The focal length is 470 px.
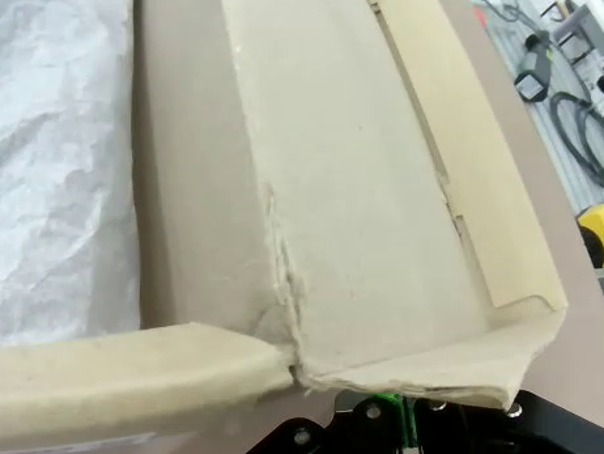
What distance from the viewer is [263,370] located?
0.07 metres

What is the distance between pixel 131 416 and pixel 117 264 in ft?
0.23

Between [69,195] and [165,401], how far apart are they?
72 mm

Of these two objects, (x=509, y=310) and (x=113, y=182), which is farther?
(x=509, y=310)

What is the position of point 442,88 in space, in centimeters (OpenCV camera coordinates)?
(8.5, -8.6, 27.4)

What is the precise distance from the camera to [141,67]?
15.4cm

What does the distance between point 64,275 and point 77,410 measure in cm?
5.6

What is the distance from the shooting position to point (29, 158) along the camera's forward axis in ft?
0.36

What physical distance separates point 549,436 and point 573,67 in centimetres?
83.0

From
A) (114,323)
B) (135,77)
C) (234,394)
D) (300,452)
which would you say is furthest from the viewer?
(135,77)

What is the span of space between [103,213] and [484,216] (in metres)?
0.20

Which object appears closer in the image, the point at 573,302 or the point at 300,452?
the point at 300,452

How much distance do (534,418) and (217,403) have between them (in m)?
0.07

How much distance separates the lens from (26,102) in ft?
0.38

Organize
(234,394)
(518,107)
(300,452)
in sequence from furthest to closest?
(518,107) → (300,452) → (234,394)

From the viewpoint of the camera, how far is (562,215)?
31.4cm

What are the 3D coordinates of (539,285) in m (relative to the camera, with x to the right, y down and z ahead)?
(0.124, 0.030, 0.224)

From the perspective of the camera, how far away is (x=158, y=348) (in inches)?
2.94

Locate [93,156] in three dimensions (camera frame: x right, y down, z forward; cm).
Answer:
(-5.7, -2.0, 12.1)

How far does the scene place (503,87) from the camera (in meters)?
0.35

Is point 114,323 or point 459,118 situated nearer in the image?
point 114,323

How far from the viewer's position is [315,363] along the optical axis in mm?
77

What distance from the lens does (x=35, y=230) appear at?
10.3 cm
